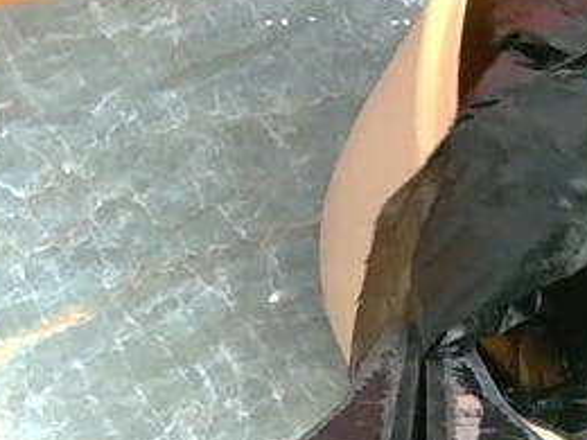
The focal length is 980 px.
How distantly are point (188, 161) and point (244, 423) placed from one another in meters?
0.120

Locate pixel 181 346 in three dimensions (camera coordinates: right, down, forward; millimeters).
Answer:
(-47, 55, 439)

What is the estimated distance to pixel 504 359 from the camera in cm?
13.8

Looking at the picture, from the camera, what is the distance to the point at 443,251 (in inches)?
5.44

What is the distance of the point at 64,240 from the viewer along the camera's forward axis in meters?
0.439

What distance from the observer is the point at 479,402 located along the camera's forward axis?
0.346ft

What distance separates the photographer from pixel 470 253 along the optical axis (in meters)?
0.137

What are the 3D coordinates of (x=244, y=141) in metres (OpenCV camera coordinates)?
(-0.021, -0.036, 0.459)

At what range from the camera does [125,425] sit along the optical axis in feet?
1.409

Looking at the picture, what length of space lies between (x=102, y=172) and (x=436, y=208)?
1.057 feet

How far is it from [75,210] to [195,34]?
3.86 inches

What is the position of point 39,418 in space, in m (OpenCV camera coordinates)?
(-0.104, 0.083, 0.425)

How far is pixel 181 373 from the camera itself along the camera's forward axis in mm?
437

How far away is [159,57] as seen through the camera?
459 mm

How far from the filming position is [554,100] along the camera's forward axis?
5.76 inches

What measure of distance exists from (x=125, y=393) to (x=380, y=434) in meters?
0.348
